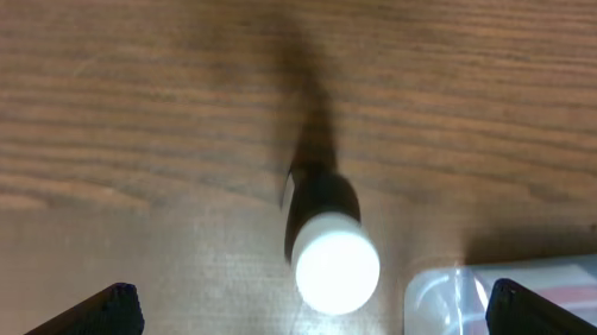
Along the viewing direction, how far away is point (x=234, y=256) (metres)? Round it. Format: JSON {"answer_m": 0.24}
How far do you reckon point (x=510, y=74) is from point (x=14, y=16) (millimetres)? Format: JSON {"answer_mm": 293}
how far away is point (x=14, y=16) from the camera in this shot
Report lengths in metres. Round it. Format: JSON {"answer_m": 0.22}
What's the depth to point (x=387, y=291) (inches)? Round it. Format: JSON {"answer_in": 10}
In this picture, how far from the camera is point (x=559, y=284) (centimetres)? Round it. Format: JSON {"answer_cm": 22}
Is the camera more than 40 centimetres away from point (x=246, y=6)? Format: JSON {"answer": false}
